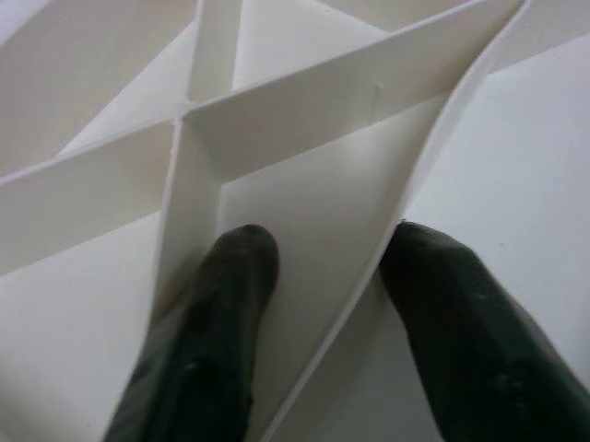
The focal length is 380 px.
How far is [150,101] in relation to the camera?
0.432 ft

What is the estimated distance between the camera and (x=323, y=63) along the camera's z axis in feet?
0.31

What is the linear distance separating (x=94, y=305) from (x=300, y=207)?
6.7cm

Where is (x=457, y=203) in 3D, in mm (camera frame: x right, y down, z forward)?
(45, -5, 106)

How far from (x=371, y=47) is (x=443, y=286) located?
0.224 feet

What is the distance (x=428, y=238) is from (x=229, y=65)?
94 millimetres

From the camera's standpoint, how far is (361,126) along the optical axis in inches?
4.81

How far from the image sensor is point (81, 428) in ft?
0.32

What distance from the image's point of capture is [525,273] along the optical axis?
0.325 feet

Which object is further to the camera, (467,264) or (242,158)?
(242,158)

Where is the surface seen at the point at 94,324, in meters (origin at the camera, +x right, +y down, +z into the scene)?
(-0.059, 0.030, 0.106)

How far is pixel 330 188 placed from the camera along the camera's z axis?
11.7 cm

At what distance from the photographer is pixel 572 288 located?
9.7cm

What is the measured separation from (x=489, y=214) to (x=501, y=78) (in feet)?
0.16

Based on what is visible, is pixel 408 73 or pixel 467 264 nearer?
pixel 467 264

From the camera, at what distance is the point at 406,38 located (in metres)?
0.10

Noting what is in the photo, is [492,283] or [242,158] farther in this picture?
[242,158]
